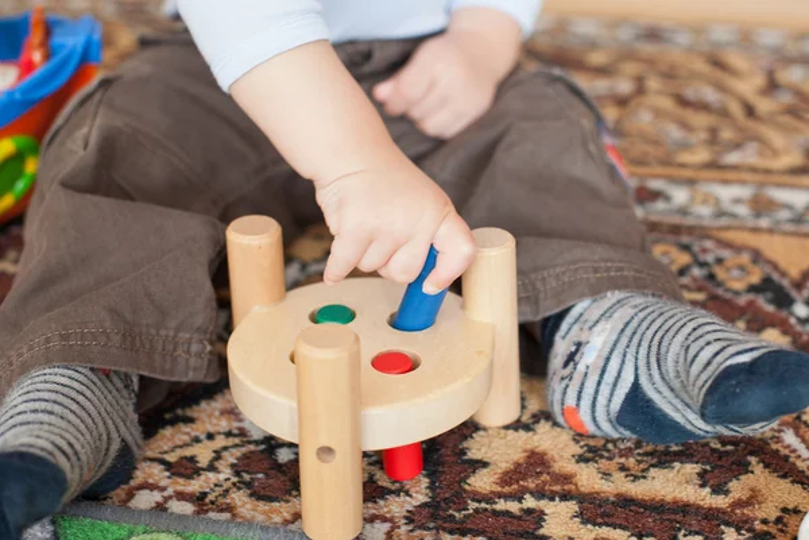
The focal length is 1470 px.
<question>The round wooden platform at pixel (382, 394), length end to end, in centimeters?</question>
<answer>approx. 12.3 cm</answer>
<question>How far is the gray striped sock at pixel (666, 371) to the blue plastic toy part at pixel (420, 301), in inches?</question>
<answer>approx. 4.9 in</answer>
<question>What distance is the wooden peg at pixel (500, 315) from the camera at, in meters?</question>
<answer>approx. 0.727 m</answer>
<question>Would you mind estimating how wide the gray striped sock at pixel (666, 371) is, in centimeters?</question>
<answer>approx. 6.8 cm</answer>
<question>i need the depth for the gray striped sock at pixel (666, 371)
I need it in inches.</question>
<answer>approx. 28.1 in</answer>
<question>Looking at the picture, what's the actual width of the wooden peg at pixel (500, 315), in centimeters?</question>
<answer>approx. 2.3 cm</answer>
